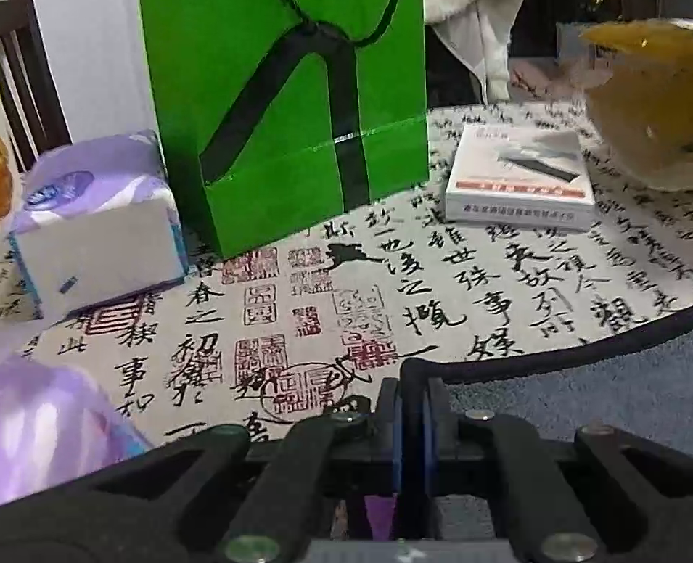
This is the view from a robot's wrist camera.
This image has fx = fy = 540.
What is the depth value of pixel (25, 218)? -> About 10.6 inches.
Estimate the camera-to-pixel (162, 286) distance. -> About 12.7 inches.
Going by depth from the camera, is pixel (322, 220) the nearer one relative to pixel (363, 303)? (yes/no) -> No.
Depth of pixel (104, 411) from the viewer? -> About 7.1 inches.
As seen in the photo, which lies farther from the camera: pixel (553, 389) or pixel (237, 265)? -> Pixel (237, 265).
